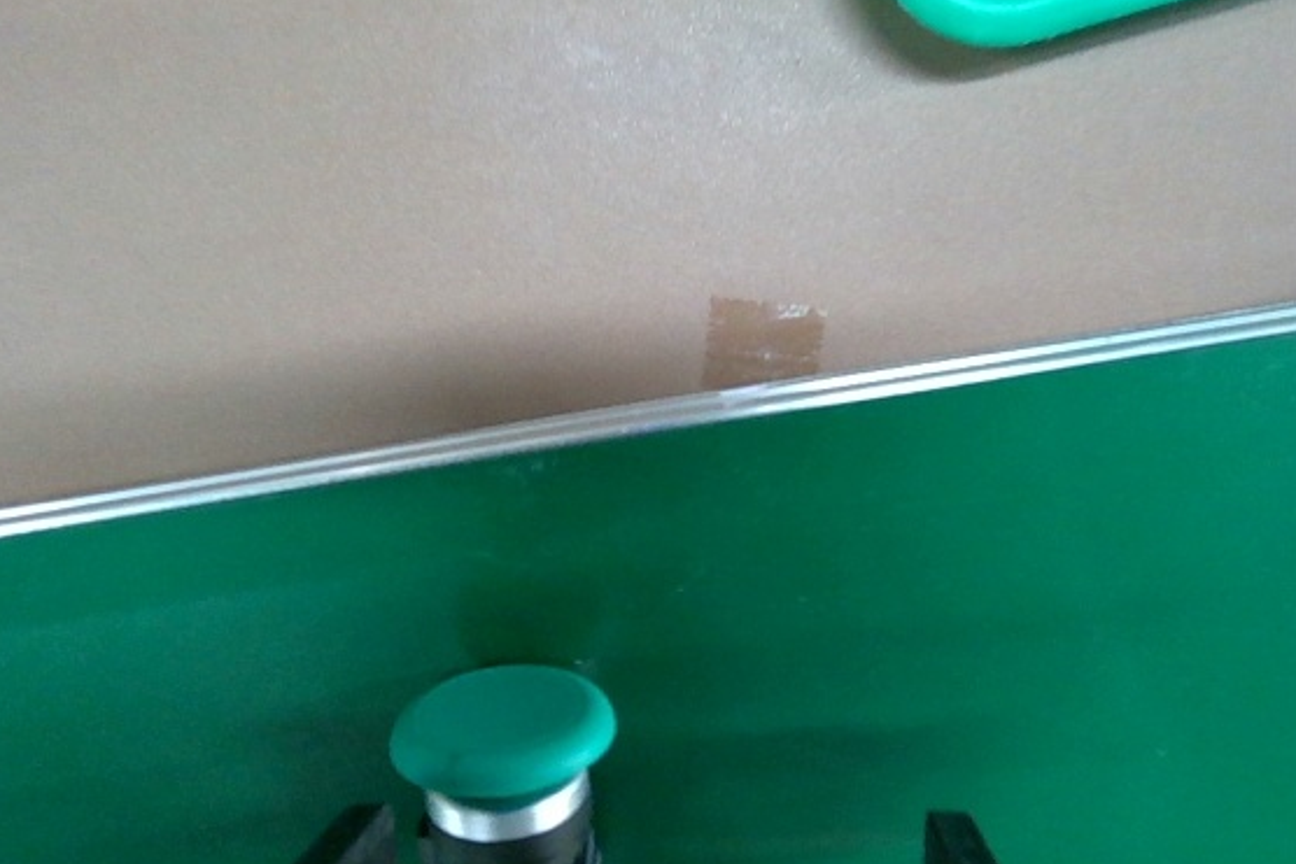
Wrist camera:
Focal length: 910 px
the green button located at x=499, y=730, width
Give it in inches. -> roughly 1.5 in
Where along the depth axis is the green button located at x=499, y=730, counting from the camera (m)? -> I'd estimate 0.156 m.
